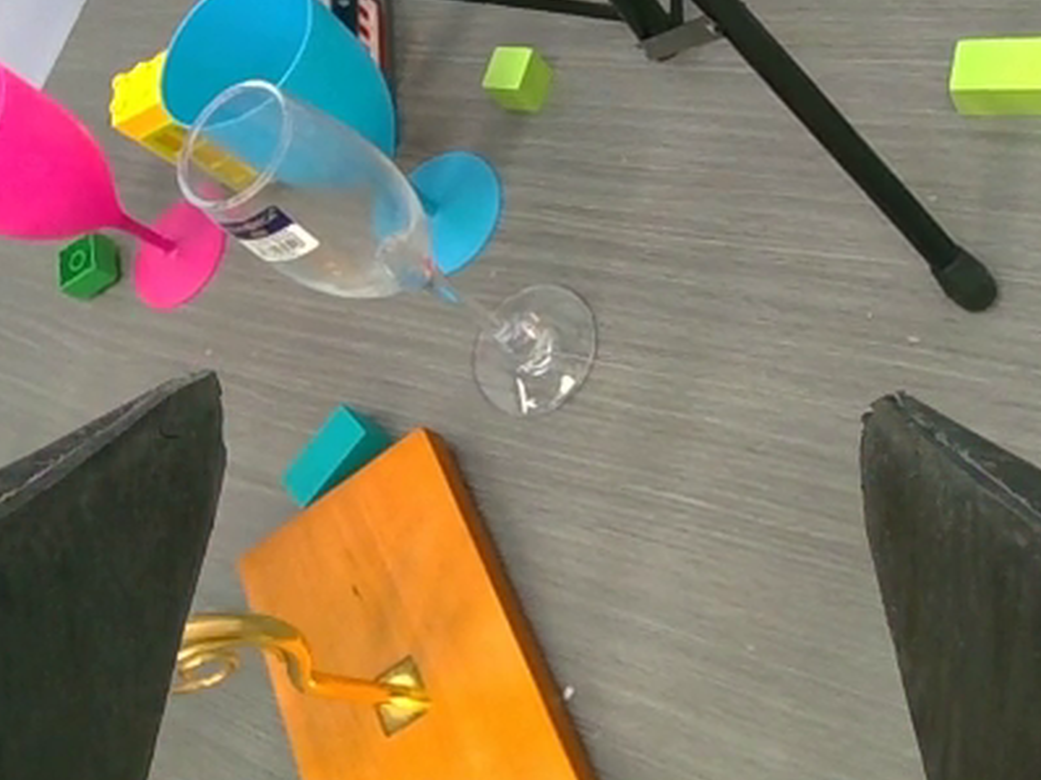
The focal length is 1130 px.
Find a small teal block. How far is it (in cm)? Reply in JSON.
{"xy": [350, 439], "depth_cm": 55.2}
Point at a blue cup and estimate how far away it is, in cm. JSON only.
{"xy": [259, 30], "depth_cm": 51.9}
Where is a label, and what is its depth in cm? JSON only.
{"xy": [275, 238], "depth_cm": 38.4}
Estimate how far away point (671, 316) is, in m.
0.52
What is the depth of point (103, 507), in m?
0.11
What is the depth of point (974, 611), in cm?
10.9
